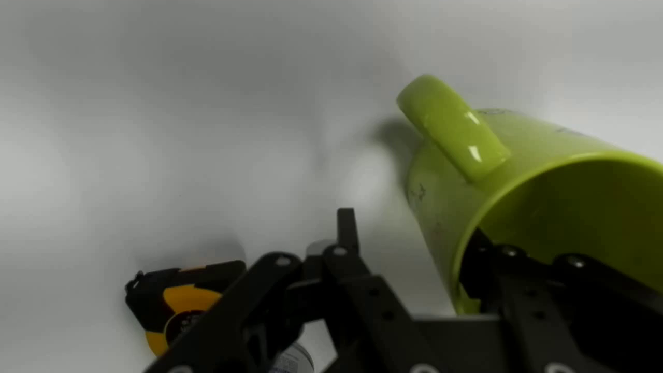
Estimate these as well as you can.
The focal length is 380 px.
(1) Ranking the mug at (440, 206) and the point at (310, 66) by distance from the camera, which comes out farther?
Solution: point at (310, 66)
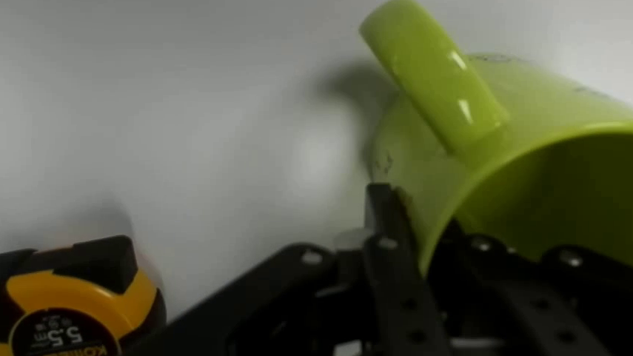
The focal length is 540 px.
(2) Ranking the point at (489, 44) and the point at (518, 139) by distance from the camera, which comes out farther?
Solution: point at (489, 44)
